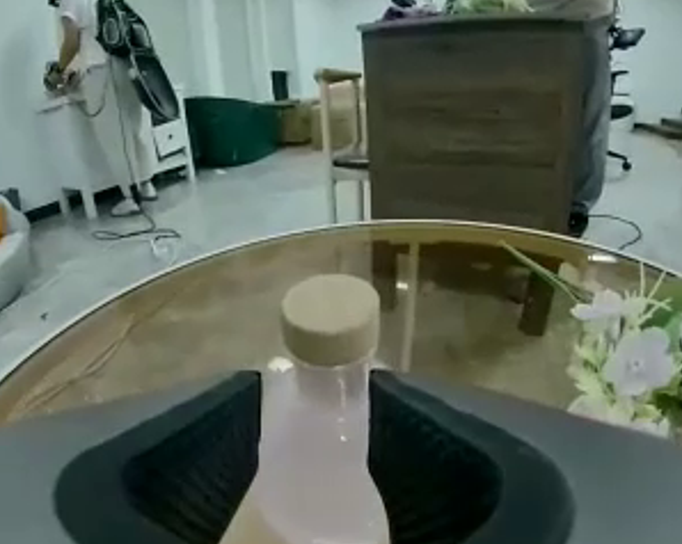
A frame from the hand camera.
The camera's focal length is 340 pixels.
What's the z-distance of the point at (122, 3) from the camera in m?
1.33 metres.
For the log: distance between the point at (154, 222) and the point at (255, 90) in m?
2.76 metres.
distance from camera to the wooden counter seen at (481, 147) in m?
0.67 metres.
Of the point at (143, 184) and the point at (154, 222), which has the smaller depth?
The point at (154, 222).
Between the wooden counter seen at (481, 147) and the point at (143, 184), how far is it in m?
2.13 metres.
